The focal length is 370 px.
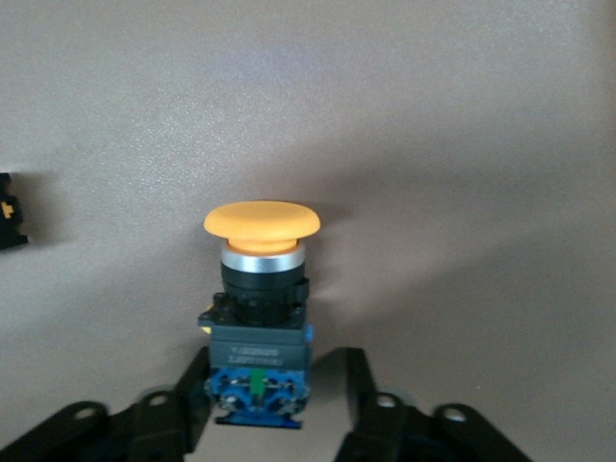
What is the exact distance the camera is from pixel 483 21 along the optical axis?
5.22 inches

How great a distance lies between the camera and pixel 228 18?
135 millimetres

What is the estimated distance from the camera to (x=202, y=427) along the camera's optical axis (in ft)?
0.444

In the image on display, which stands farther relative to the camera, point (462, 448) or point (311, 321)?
point (311, 321)

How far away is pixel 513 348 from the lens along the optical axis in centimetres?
15.5

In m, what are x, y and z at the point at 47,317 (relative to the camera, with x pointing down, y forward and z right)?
(0.036, 0.159, -0.113)

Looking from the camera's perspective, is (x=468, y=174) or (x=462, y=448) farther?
(x=468, y=174)

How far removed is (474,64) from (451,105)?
0.016m

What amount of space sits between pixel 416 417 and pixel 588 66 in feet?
0.450

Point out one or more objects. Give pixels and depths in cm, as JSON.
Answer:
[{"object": "yellow cap", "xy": [262, 223], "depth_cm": 11.5}]

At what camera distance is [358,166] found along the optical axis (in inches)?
5.64

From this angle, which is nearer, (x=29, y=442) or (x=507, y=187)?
(x=29, y=442)

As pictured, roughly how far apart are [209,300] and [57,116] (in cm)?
9.3

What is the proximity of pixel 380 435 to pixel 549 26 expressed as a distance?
0.484 feet

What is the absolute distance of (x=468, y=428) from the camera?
10.0cm

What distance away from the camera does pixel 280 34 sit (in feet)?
0.444

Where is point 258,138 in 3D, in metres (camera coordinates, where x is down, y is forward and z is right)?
(-0.036, 0.142, -0.020)

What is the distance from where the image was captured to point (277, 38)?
5.34 inches
